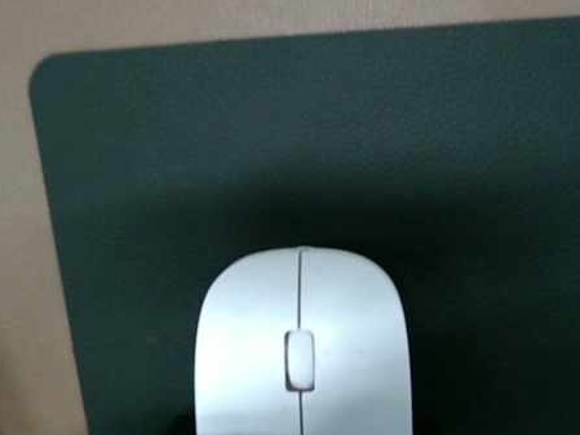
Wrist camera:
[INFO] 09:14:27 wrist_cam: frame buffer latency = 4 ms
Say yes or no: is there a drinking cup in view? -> No, there isn't.
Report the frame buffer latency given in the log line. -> 4 ms
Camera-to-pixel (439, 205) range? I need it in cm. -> About 13.3 cm
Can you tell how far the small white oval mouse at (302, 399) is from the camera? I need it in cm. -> About 12.3 cm
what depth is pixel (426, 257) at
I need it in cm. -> About 13.6 cm
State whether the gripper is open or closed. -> I can't tell, because no gripper fingers are visible in the photo.
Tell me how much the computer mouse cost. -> The photo can't show what the mouse cost, so I can't tell.
